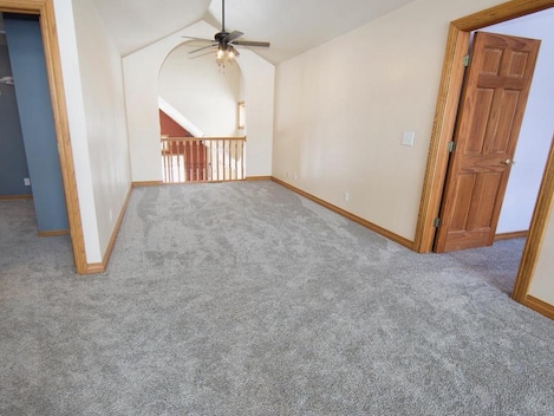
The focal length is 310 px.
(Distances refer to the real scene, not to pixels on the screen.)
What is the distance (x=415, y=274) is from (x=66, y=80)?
325 centimetres

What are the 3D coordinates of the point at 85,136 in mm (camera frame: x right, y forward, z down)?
(-1522, 2248, -564)

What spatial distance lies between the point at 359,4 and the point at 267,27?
173 cm

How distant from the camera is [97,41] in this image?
284cm

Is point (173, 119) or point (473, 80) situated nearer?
point (473, 80)

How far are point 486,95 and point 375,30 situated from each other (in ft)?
4.54

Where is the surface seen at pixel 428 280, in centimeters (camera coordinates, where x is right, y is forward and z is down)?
(125, 280, 62)

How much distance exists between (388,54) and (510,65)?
3.58 feet

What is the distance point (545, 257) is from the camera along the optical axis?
2.42m

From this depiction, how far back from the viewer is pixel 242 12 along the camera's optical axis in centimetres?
443

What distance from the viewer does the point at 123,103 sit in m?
5.06

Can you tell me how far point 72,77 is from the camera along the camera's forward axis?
2.09 m

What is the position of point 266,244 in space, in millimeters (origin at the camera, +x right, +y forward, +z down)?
(-141, 3340, 390)

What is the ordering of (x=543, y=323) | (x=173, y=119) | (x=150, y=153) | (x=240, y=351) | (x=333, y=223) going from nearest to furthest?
1. (x=240, y=351)
2. (x=543, y=323)
3. (x=333, y=223)
4. (x=150, y=153)
5. (x=173, y=119)

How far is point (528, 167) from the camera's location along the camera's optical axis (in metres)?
3.71

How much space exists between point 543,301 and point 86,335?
10.3 ft

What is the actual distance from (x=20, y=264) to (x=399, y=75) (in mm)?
4189

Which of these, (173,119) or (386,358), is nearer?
(386,358)

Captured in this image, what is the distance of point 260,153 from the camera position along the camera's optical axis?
660cm

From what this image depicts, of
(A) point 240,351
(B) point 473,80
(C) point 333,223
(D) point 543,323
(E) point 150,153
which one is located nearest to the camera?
(A) point 240,351

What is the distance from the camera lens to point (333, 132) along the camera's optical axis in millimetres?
4524

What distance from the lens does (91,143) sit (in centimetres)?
241

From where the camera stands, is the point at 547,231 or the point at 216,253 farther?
the point at 216,253
